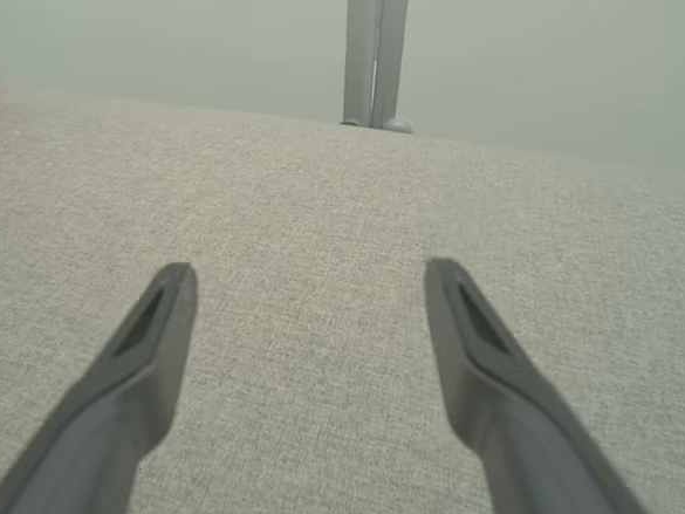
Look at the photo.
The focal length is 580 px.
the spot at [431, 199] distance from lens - 343 millimetres
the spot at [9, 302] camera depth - 252 millimetres
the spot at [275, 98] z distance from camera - 790 millimetres
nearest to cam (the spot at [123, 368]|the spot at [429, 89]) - The spot at [123, 368]
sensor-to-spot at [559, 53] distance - 691 millimetres
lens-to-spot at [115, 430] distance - 72 millimetres
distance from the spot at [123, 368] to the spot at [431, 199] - 280 millimetres
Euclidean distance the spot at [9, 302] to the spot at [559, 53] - 652 millimetres
